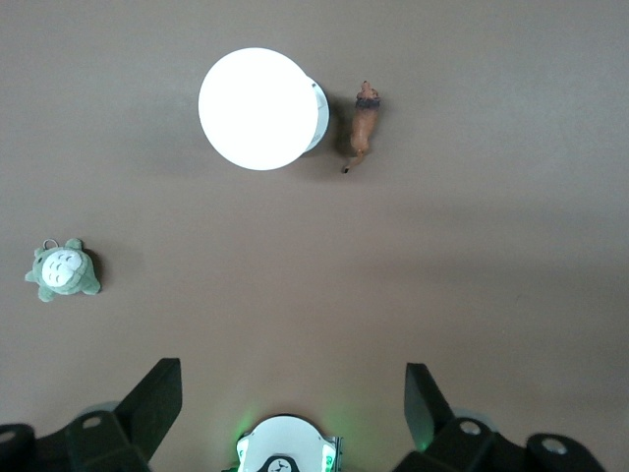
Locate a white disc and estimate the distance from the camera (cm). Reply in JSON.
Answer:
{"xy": [257, 108], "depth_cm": 36.5}

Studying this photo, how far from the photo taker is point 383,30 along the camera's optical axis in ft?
1.807

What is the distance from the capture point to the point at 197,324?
67.7 centimetres

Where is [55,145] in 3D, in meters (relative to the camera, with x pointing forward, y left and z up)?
(0.607, 0.421, 0.153)

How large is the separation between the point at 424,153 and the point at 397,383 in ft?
1.338

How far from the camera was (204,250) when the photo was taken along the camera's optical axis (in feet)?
2.108

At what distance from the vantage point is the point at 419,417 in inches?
5.08

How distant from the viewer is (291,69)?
1.195 ft

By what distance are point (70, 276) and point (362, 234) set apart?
1.548 feet

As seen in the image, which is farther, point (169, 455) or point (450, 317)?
point (169, 455)

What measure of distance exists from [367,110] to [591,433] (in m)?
0.718

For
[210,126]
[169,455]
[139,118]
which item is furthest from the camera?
[169,455]

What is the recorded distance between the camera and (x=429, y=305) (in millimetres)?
653

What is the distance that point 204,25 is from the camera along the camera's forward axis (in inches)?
21.94

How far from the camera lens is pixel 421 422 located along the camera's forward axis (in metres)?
0.126

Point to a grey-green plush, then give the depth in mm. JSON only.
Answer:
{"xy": [63, 271], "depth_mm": 598}

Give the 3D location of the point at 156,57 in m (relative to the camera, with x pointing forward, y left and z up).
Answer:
(0.570, 0.243, 0.276)

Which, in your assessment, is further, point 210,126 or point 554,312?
point 554,312

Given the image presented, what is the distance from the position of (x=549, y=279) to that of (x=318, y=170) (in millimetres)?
427
